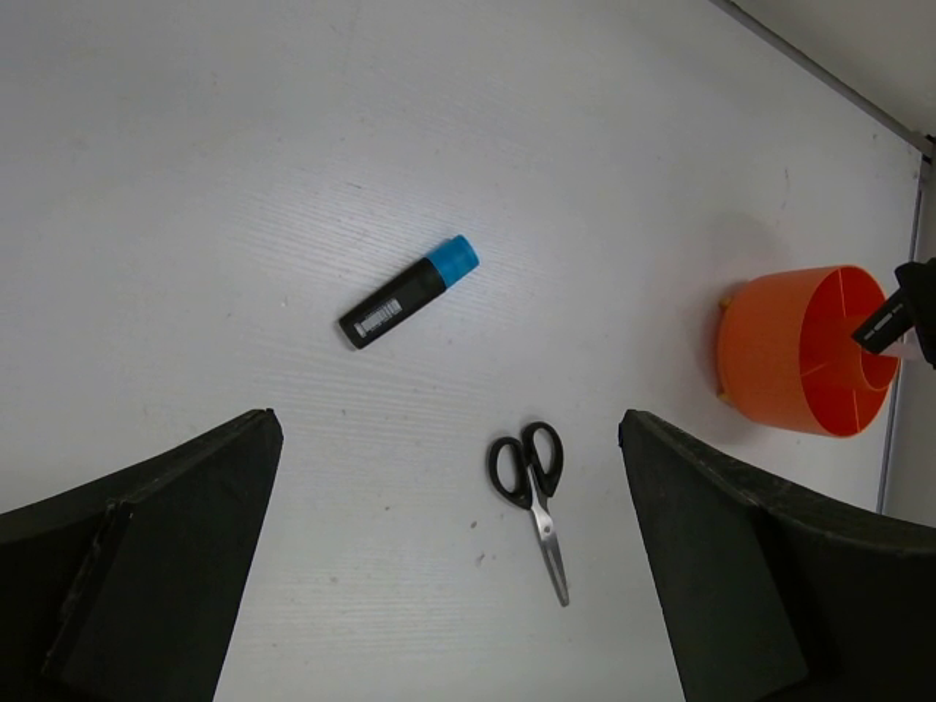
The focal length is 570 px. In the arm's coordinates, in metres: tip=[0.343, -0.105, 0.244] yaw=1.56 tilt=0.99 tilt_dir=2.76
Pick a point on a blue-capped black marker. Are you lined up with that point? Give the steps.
Blue-capped black marker: at (433, 274)
Where the gripper would land if lowered vertically: (283, 388)
Gap right in the image ≈ 0.094 m
Gap up in the image ≈ 0.075 m
Image right, in the arm's axes = (cos(yaw), sin(yaw)) = (cos(1.56), sin(1.56)) = (0.011, 1.000)
Image up, in the arm's axes = (-sin(yaw), cos(yaw)) = (-1.000, 0.011)
Move = gap right × image right + gap up × image up = 0.094 × (0.011, 1.000) + 0.075 × (-1.000, 0.011) = (-0.074, 0.095) m
New position = tip + move = (0.343, -0.105) + (-0.074, 0.095) = (0.269, -0.010) m
Distance to move = √((-0.074)² + 0.095²) = 0.120 m
Lined up (within 0.02 m)? 0.120 ≥ 0.02, so no
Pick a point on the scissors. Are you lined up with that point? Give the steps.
Scissors: at (537, 481)
Where the gripper would land if lowered vertically: (283, 388)
Gap right in the image ≈ 0.190 m
Gap up in the image ≈ -0.077 m
Image right, in the arm's axes = (cos(yaw), sin(yaw)) = (cos(1.56), sin(1.56)) = (0.011, 1.000)
Image up, in the arm's axes = (-sin(yaw), cos(yaw)) = (-1.000, 0.011)
Move = gap right × image right + gap up × image up = 0.190 × (0.011, 1.000) + (-0.077) × (-1.000, 0.011) = (0.079, 0.189) m
New position = tip + move = (0.343, -0.105) + (0.079, 0.189) = (0.422, 0.084) m
Distance to move = √(0.079² + 0.189²) = 0.205 m
Lined up (within 0.02 m)? 0.205 ≥ 0.02, so no
